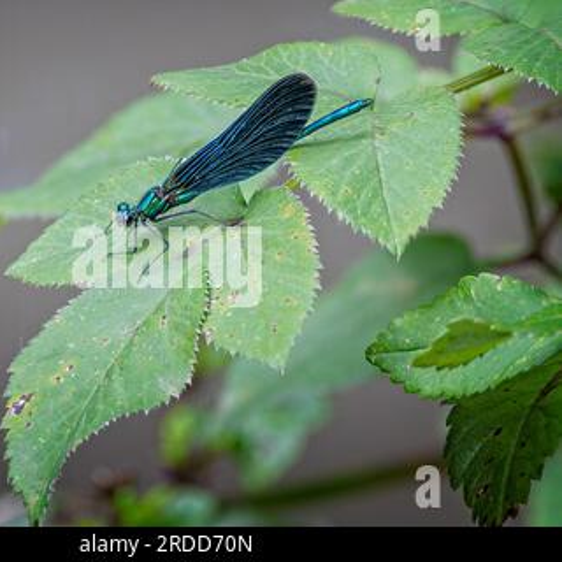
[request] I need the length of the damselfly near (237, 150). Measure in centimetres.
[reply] 4.6 cm.
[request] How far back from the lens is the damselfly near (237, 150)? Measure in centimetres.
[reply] 25.1 cm.
